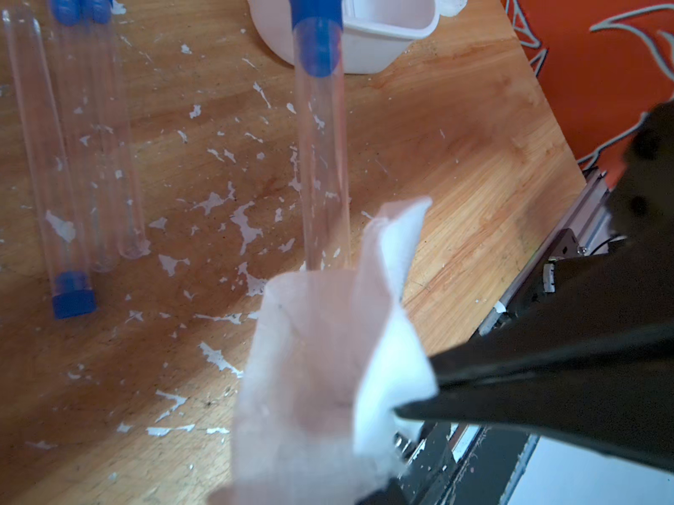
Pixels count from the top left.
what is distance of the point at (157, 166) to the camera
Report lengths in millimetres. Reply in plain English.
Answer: The camera is separated from the point at (157, 166) by 178 millimetres.
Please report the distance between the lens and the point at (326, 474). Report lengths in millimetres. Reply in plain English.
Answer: The distance from the camera to the point at (326, 474) is 65 millimetres.
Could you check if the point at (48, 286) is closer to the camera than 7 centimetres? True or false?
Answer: false
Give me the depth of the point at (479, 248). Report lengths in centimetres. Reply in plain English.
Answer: Measured from the camera, the point at (479, 248) is 31.4 centimetres away.
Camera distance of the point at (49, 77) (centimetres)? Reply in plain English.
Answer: The z-distance from the camera to the point at (49, 77) is 15.9 centimetres.
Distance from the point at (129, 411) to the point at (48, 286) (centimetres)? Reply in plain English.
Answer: The segment joining the point at (48, 286) and the point at (129, 411) has a length of 7.3 centimetres.
